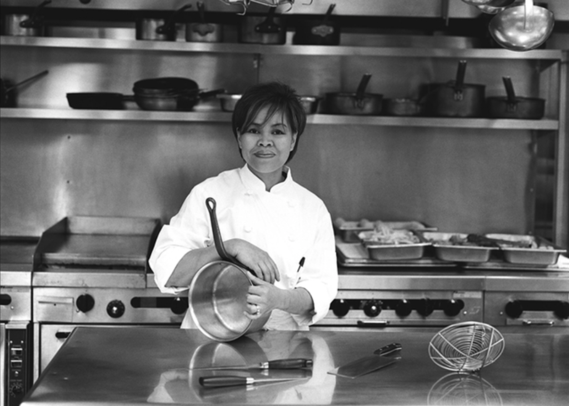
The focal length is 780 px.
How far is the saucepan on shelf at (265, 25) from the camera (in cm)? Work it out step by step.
Opposite edges: (239, 27), (285, 27)
True size: about 23.0 cm
Apparent size = 285 - 239 = 46 px
Depth = focal length * true size / apparent size = 780 * 23.0 / 46 = 390.0 cm
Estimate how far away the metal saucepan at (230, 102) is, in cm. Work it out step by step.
Opposite edges: (216, 96), (242, 96)
True size: about 12.7 cm
Apparent size = 242 - 216 = 26 px
Depth = focal length * true size / apparent size = 780 * 12.7 / 26 = 381.0 cm
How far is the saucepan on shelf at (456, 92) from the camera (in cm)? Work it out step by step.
Opposite edges: (420, 89), (485, 89)
True size: about 33.3 cm
Apparent size = 485 - 420 = 65 px
Depth = focal length * true size / apparent size = 780 * 33.3 / 65 = 399.6 cm
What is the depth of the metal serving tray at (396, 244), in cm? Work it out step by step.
Opposite edges: (364, 245), (430, 244)
True size: about 30.9 cm
Apparent size = sqrt((430 - 364)^2 + (245 - 244)^2) = 66 px
Depth = focal length * true size / apparent size = 780 * 30.9 / 66 = 365.2 cm
